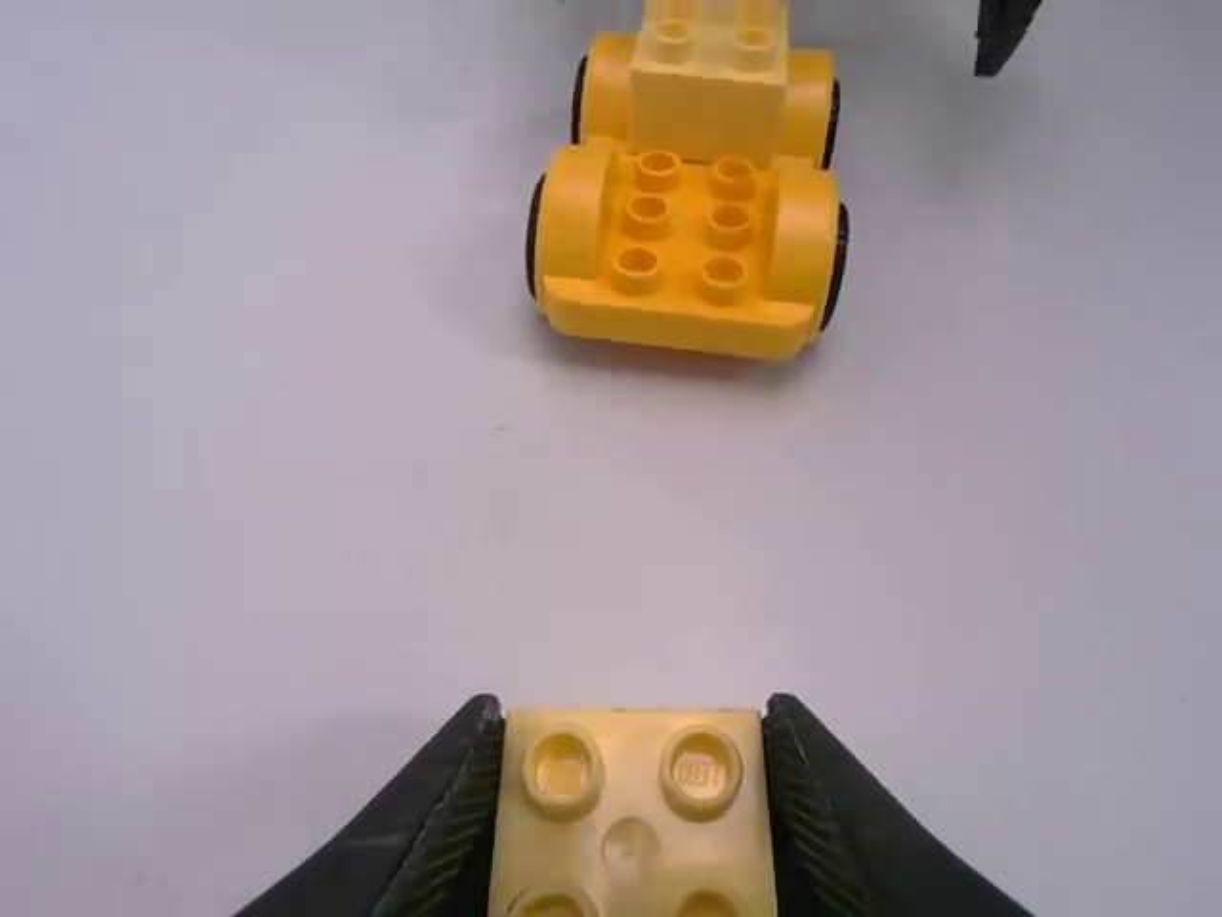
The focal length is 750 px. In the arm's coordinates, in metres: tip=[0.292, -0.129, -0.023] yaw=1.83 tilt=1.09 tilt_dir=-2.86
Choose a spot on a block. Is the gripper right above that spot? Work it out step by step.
Block: at (632, 839)
Where the gripper would land: (631, 736)
Offset right in the picture ≈ 0.001 m
Offset up in the picture ≈ -0.013 m
Picture right, in the arm's axes = (cos(yaw), sin(yaw)) = (cos(1.83), sin(1.83)) = (-0.256, 0.967)
Picture up, in the arm's axes = (-sin(yaw), cos(yaw)) = (-0.967, -0.256)
Move = offset right × picture right + offset up × picture up = 0.001 × (-0.256, 0.967) + (-0.013) × (-0.967, -0.256) = (0.012, 0.004) m
Target = tip + move = (0.292, -0.129) + (0.012, 0.004) = (0.304, -0.125) m
Length of the move = √(0.012² + 0.004²) = 0.013 m
Lined up (within 0.02 m)? 0.013 < 0.02, so yes
